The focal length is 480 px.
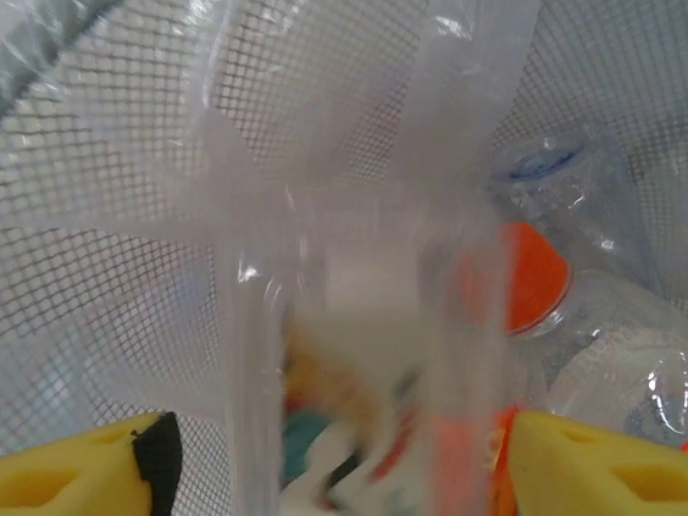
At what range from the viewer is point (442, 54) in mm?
147

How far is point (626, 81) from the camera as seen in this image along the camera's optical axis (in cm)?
15.2

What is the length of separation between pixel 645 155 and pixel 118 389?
0.198 m

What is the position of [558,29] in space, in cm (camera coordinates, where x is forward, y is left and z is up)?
(14.0, -6.3, 6.7)

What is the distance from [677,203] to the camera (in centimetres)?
17.7

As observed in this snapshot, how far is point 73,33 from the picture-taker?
9.7 cm

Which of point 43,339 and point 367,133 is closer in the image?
point 43,339

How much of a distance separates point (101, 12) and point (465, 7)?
9.4 cm

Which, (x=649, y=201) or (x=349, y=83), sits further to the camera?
(x=649, y=201)

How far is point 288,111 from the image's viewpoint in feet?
0.481

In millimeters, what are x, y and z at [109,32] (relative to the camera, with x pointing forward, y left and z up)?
(101, 50, 48)

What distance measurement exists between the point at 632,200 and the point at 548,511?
6.06 inches

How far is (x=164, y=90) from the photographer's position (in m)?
0.119

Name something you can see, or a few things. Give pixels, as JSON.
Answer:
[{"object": "clear bottle", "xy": [573, 189]}, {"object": "orange cap", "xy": [531, 281]}, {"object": "blurry bottle", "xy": [342, 433]}, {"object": "clear bag", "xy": [317, 140]}]

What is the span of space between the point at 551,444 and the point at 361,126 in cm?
12.4

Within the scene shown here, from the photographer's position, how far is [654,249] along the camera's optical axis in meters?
0.197

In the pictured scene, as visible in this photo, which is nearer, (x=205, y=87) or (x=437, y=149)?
(x=205, y=87)

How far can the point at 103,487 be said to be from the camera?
66mm
